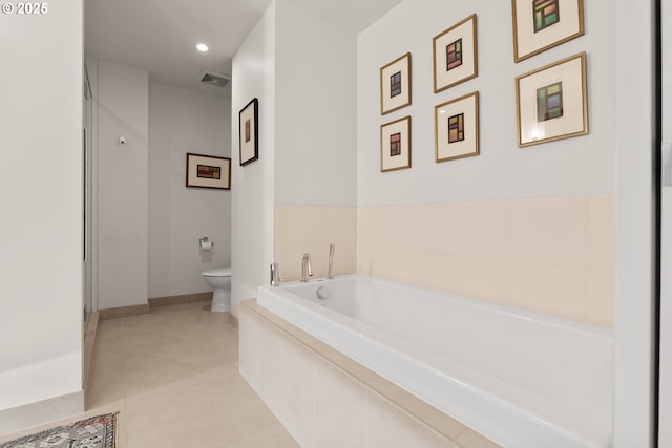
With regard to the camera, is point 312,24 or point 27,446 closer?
point 27,446

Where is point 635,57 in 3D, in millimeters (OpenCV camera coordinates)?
(423, -235, 456)

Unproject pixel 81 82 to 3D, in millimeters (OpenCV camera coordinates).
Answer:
(-1307, -727, 1661)

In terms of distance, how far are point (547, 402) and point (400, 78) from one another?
205 cm

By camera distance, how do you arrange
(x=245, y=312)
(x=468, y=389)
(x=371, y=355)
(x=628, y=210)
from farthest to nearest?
(x=245, y=312)
(x=371, y=355)
(x=468, y=389)
(x=628, y=210)

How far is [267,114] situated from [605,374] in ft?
7.49

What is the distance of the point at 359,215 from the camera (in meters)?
2.64

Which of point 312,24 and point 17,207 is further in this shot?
point 312,24

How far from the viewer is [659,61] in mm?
448

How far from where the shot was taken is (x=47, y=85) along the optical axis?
5.22ft

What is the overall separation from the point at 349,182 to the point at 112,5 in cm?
215

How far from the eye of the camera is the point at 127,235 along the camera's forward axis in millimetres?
3338

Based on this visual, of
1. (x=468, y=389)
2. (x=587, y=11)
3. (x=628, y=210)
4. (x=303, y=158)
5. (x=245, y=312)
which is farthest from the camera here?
(x=303, y=158)

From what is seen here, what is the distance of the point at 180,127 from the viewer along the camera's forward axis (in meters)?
3.83

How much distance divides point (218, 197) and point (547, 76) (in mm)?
3588

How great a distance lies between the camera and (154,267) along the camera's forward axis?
3.65 meters

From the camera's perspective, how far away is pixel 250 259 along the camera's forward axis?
263 centimetres

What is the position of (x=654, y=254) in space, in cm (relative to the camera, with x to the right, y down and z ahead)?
(44, 4, 45)

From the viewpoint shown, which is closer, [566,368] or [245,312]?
[566,368]

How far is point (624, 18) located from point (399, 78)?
191 cm

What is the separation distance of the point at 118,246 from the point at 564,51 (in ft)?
12.6

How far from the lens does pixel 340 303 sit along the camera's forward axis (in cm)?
223

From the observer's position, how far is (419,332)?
185 centimetres
